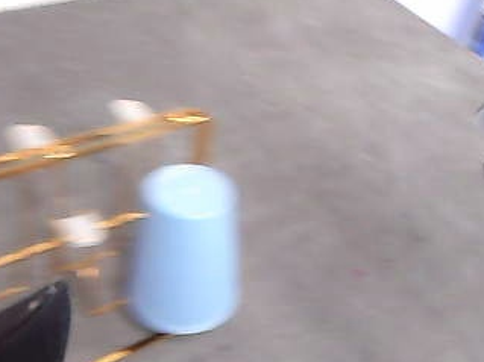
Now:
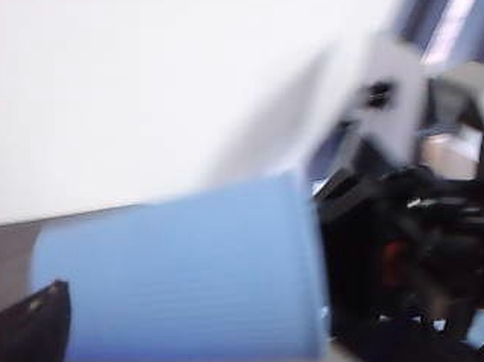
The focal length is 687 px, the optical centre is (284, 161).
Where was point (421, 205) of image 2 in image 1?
moved
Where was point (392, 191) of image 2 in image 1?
moved
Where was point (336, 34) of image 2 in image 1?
out of view
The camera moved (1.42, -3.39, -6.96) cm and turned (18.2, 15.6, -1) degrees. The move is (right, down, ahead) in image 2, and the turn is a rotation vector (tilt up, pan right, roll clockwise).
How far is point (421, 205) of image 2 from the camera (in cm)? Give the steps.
Same point in image 1: it moved, so can't triangulate
Depth by eye ≈ 32.1 cm
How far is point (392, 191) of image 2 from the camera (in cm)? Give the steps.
Same point in image 1: it moved, so can't triangulate
Depth by eye ≈ 32.5 cm
